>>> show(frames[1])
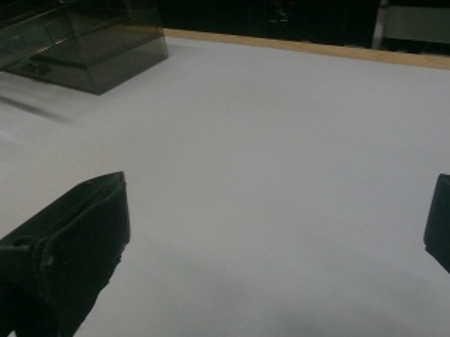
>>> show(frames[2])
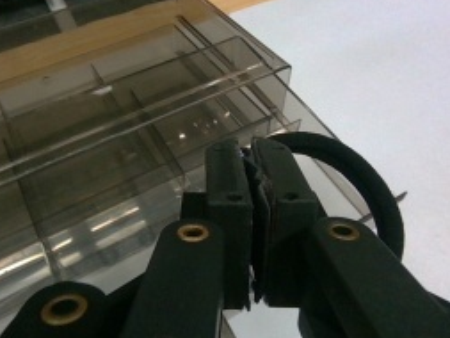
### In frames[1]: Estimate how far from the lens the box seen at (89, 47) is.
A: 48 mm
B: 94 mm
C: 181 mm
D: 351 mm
D

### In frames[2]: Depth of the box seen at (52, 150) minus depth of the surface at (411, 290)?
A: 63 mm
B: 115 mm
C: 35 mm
B

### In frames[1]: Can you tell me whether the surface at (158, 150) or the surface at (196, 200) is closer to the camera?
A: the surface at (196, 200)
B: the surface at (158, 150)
A

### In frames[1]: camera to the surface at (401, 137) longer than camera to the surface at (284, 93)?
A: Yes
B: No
B

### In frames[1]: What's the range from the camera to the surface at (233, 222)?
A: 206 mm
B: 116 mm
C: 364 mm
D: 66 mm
A

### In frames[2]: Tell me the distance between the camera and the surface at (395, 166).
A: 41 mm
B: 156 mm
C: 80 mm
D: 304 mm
D

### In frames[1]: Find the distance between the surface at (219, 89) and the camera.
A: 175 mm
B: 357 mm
B

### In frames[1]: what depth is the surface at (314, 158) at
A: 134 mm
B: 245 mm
B

